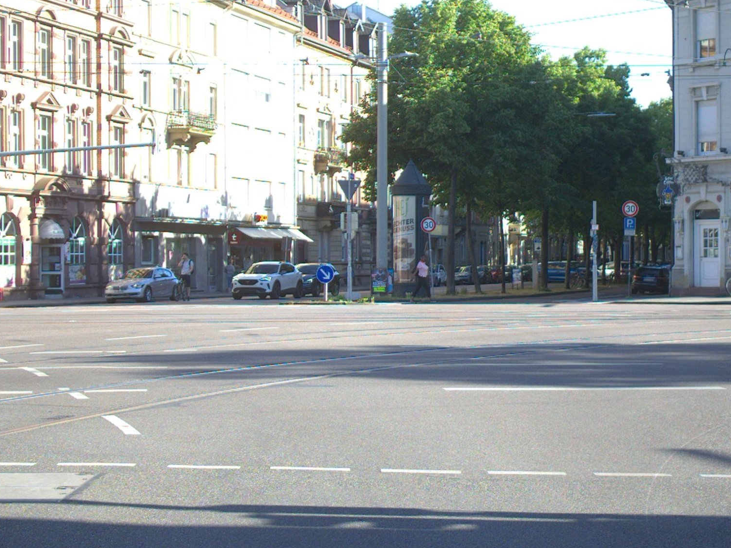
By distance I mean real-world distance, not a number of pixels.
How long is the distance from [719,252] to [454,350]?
37.8 m

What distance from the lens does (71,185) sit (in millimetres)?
69176

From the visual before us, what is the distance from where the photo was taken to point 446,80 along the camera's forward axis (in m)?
66.9

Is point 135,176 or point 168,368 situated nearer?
point 168,368

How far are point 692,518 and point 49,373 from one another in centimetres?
1062

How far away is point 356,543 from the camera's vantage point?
27.3ft

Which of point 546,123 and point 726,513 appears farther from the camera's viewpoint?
point 546,123

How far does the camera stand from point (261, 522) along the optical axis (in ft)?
29.3

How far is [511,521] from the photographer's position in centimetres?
909

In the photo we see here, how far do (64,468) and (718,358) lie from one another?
41.4ft

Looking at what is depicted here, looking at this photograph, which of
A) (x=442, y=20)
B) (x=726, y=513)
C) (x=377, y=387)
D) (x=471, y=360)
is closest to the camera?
(x=726, y=513)

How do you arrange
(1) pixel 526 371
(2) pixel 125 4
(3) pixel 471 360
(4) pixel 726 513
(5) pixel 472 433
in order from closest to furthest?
(4) pixel 726 513
(5) pixel 472 433
(1) pixel 526 371
(3) pixel 471 360
(2) pixel 125 4

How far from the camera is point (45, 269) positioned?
67.7 meters

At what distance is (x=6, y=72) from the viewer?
64732 millimetres

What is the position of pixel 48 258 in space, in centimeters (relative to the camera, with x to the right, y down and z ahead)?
(-1291, -63, 6777)

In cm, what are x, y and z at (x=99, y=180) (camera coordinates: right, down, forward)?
(-1155, -403, 7225)

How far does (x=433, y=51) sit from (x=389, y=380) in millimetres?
52734

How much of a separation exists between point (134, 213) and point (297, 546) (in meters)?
67.8

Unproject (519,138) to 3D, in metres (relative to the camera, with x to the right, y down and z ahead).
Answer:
(6.36, -5.57, 68.53)

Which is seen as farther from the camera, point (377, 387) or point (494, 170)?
point (494, 170)

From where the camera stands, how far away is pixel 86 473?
1054 centimetres

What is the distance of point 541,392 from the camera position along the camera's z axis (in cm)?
1667

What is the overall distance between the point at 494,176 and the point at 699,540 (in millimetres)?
69051
